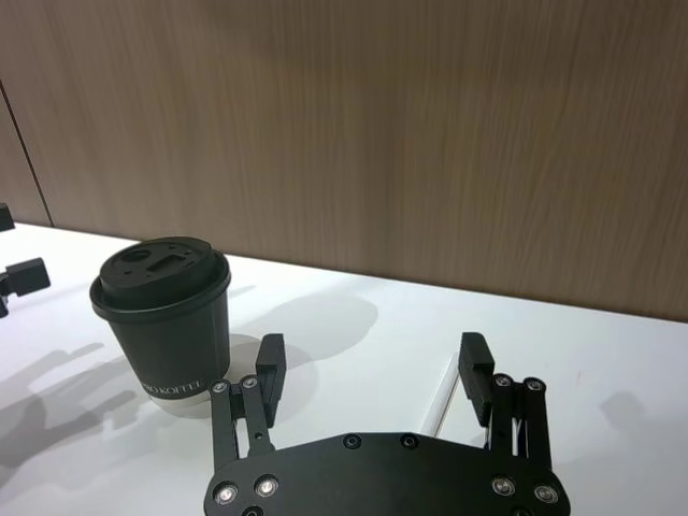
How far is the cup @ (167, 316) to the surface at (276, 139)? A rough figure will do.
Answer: ~0.23 meters
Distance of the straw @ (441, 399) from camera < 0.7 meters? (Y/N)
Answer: Y
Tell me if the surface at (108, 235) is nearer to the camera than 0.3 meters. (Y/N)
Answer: N
